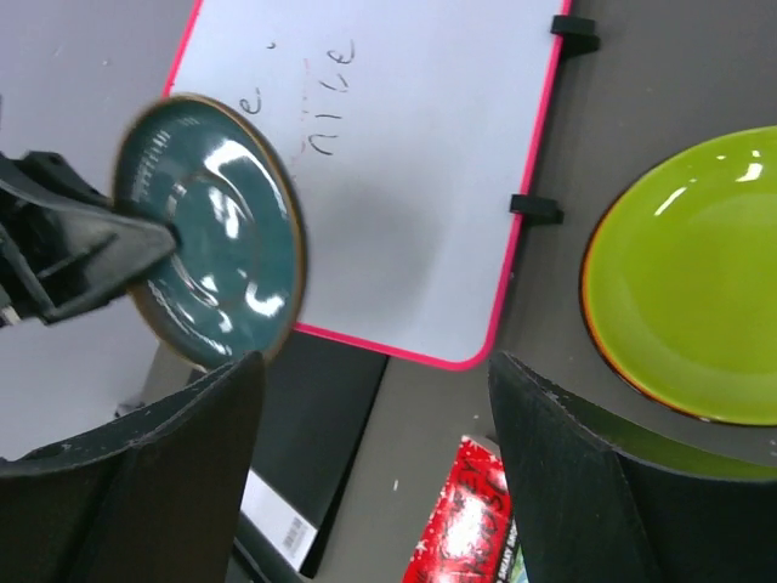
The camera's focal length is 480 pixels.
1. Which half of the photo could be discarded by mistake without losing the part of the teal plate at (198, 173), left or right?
right
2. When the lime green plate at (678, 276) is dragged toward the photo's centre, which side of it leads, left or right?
left
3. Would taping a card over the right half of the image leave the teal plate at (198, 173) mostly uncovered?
yes
